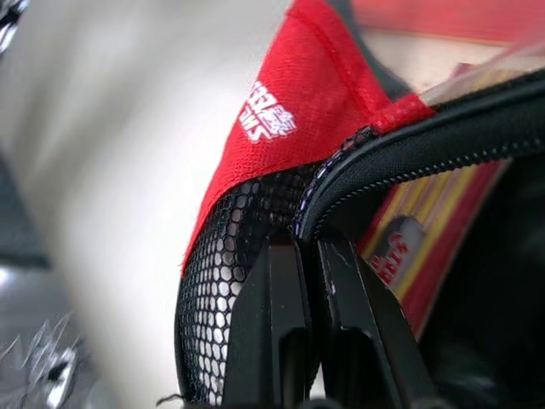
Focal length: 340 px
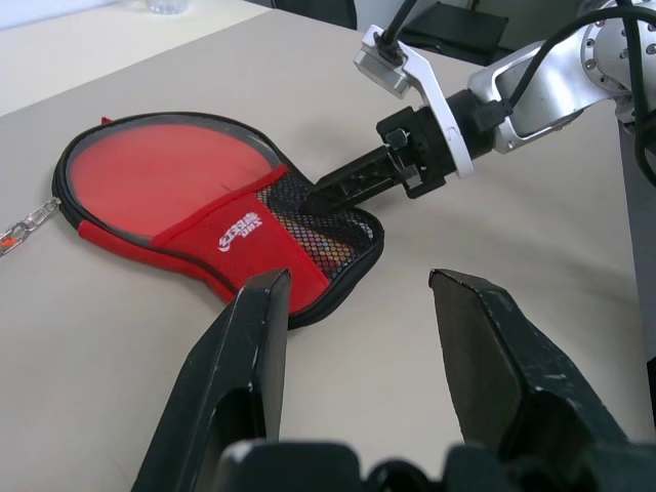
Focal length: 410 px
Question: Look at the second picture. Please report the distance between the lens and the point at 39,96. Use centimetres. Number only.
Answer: 40.0

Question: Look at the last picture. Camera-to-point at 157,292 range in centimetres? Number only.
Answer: 26.2

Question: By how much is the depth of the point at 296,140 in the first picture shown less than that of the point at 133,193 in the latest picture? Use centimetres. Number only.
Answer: 18.7

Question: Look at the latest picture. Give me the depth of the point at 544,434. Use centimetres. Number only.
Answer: 6.5

